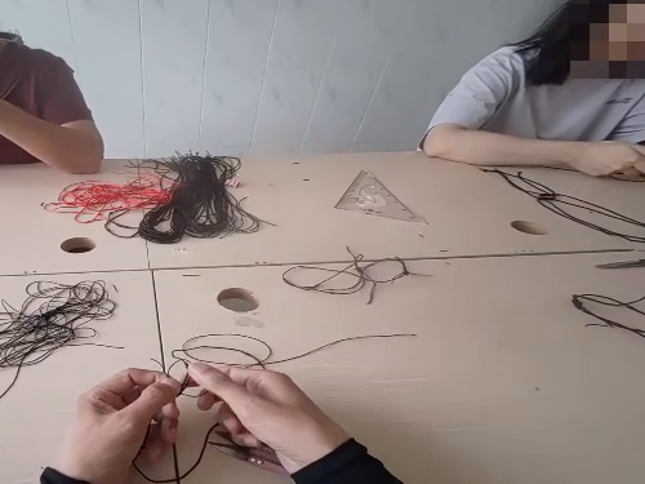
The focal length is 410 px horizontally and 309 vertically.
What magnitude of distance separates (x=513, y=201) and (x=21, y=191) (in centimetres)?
87.8

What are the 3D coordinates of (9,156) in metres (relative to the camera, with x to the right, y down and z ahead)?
(-0.599, -0.242, 0.697)

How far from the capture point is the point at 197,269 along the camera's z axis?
52.8 centimetres

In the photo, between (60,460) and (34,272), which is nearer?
(60,460)

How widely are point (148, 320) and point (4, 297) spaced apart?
184mm

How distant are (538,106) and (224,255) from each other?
3.084 feet

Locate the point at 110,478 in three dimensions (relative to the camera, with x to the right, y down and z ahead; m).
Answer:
(-0.128, 0.204, 0.213)

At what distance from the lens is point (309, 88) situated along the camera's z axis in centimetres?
193.3

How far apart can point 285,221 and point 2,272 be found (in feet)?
1.441

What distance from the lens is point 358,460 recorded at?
254 mm

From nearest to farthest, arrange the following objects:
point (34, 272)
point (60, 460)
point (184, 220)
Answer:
point (60, 460), point (34, 272), point (184, 220)

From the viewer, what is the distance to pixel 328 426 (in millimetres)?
270

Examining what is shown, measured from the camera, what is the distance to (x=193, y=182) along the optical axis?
0.777 m

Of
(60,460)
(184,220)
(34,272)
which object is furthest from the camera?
(184,220)

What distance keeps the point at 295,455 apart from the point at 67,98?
878 millimetres

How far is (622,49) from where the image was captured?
108.3 cm

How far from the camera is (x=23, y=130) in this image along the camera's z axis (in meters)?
0.631

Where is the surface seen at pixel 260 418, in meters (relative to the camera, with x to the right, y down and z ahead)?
(-0.036, 0.157, 0.262)

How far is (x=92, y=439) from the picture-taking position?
0.218 m

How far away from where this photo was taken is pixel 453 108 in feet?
3.698

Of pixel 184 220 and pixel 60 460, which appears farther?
pixel 184 220

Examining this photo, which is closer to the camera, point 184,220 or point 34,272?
point 34,272

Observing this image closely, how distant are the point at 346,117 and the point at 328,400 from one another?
1.929 m
